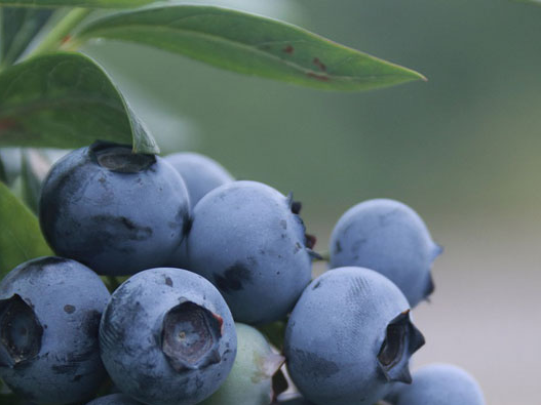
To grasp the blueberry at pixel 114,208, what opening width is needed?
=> It's about 16 mm across.
